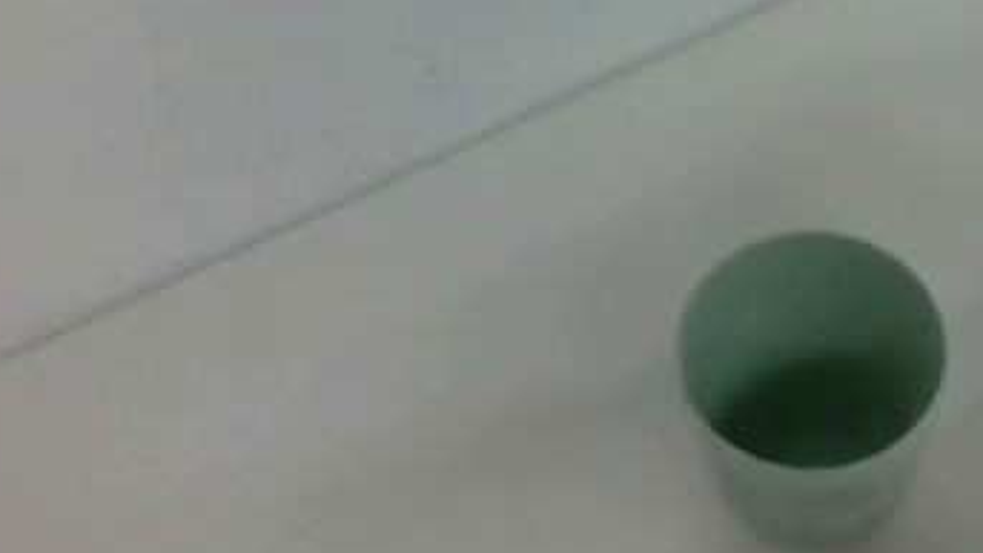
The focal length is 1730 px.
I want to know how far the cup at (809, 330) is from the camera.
22.0 inches.
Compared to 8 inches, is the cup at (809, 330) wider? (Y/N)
N.
